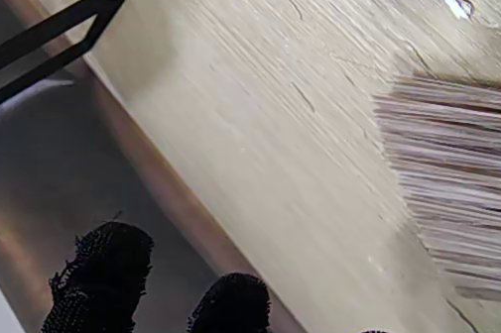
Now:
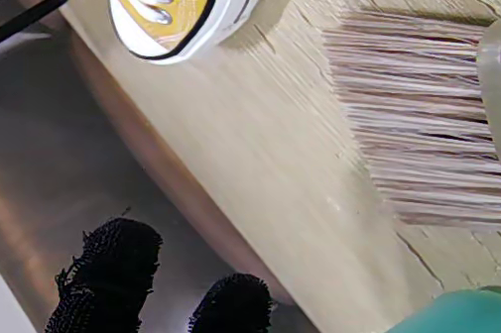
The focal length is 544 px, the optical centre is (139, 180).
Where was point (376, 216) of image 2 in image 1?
[424, 281]
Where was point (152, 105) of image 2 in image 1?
[177, 153]
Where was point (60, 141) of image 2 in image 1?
[82, 188]
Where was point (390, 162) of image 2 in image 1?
[449, 234]
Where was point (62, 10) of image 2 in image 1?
[86, 57]
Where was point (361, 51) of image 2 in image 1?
[417, 119]
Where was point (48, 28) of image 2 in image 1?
[71, 75]
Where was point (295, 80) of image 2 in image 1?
[335, 139]
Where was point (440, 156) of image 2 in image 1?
out of view
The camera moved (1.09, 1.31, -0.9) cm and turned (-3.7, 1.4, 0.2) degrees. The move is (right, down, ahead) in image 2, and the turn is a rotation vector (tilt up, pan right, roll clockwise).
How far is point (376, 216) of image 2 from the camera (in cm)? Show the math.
Same point in image 1: (424, 281)
Lens distortion: small
With the camera's turn undone = (424, 281) rotated by (3.7, -1.4, -0.2) degrees = (405, 243)
Shift in x = 405 - 376 = 29 px
Pixels from centre = 405 - 139 = 266 px
Depth = (focal length · move right - pixels from centre · move ahead) / shift = (544 · 1.09 - 266 · (-0.9)) / 29 = (592.96 - (-239.4)) / 29 = 832.36 / 29 = 28.7 cm
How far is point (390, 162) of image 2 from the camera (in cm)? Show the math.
Same point in image 1: (449, 234)
Lens distortion: small
With the camera's turn undone = (449, 234) rotated by (3.7, -1.4, -0.2) degrees = (430, 197)
Shift in x = 430 - 390 = 40 px
Pixels from centre = 430 - 139 = 291 px
Depth = (focal length · move right - pixels from centre · move ahead) / shift = (544 · 1.09 - 291 · (-0.9)) / 40 = (592.96 - (-261.9)) / 40 = 854.86 / 40 = 21.4 cm
